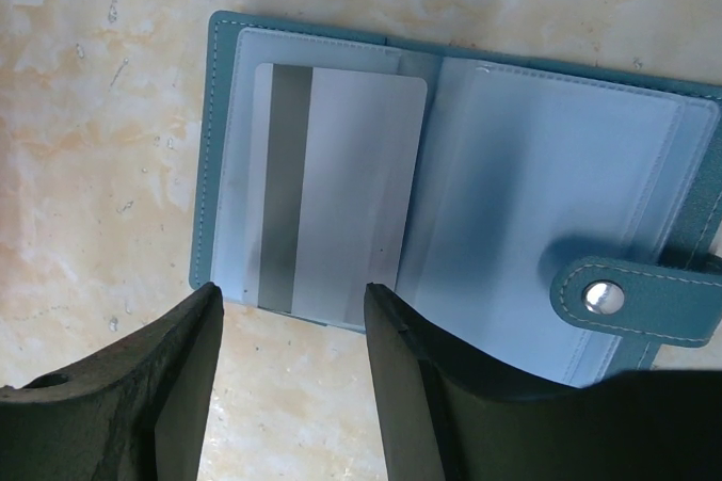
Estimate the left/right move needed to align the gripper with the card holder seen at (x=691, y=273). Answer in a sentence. The left/right displacement of the card holder seen at (x=691, y=273) relative to the tool tip is 10.1cm right.
